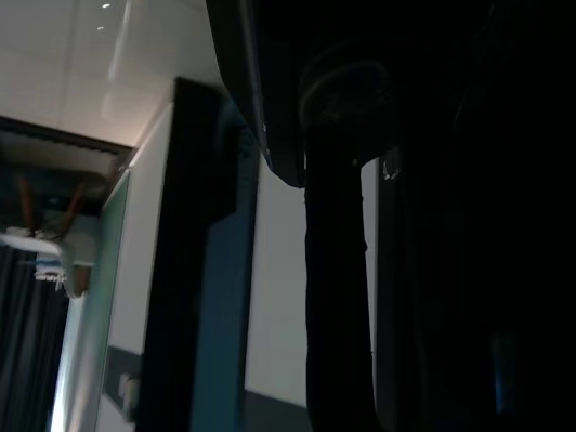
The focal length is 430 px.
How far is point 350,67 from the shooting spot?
0.199ft

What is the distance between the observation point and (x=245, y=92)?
0.065m

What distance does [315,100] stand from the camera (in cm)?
6.4

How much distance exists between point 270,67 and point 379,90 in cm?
1.6

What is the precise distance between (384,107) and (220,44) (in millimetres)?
25

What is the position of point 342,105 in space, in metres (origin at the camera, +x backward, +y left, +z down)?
(-0.065, -0.008, -0.017)

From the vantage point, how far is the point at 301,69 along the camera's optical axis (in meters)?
0.061

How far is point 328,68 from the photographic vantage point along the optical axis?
0.201 feet

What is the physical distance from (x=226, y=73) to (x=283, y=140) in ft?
0.044

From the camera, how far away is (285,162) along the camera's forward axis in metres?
0.073

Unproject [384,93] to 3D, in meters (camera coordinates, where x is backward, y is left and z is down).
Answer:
(-0.062, -0.014, -0.018)

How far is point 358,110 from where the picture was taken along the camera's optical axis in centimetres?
6.5

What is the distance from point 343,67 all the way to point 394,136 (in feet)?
0.040

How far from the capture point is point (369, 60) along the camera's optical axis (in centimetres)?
6.0

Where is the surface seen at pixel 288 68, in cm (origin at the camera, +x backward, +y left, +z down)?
(-5.9, 0.0, -2.0)

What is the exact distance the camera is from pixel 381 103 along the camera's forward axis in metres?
0.063
